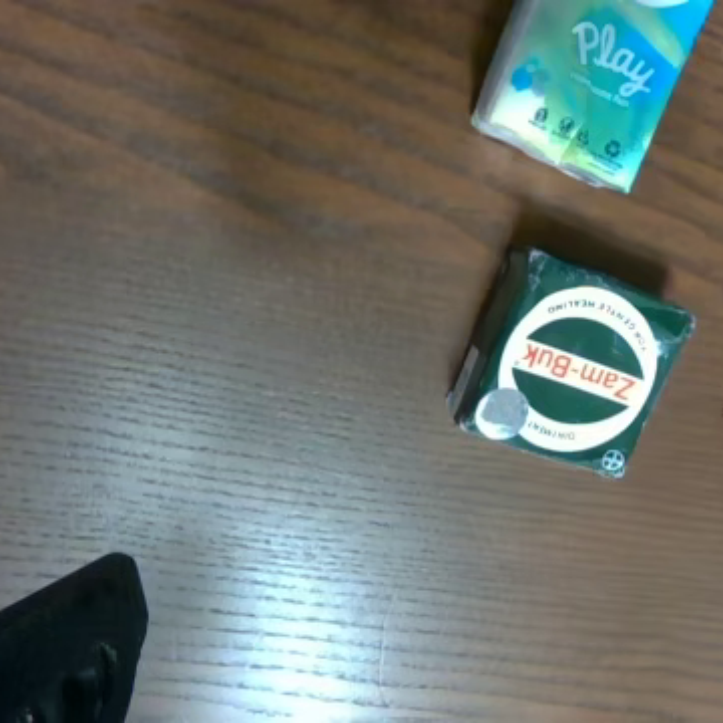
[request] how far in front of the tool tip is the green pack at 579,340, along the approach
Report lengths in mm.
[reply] Approximately 121mm
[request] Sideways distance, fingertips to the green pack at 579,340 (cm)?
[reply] Right: 4.1cm
